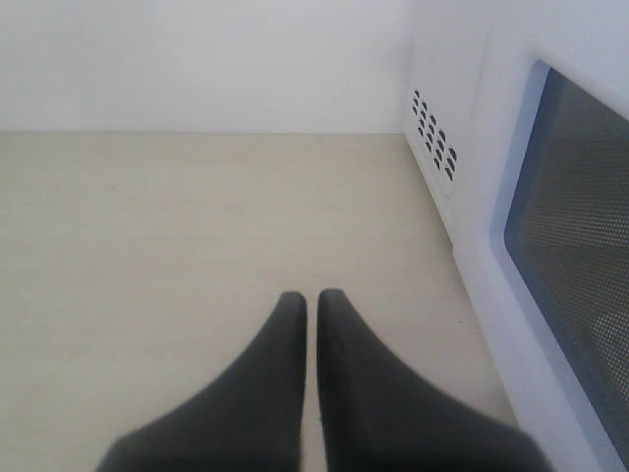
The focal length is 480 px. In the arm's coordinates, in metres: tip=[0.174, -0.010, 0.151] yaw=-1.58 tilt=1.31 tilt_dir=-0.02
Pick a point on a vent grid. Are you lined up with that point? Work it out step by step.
Vent grid: at (434, 136)
Where the gripper would land if it went straight down: below the image
Error right in the image ≈ 0.120 m
Error up in the image ≈ 0.342 m
Image right, in the arm's axes = (cos(yaw), sin(yaw)) = (cos(-1.58), sin(-1.58)) = (-0.009, -1.000)
Image up, in the arm's axes = (-sin(yaw), cos(yaw)) = (1.000, -0.009)
Move = error right × image right + error up × image up = 0.120 × (-0.009, -1.000) + 0.342 × (1.000, -0.009) = (0.341, -0.123) m
Goal = tip + move = (0.174, -0.010) + (0.341, -0.123) = (0.515, -0.133) m
Distance to move = √(0.341² + (-0.123)²) = 0.363 m
Lined up (within 0.02 m)? 0.363 ≥ 0.02, so no
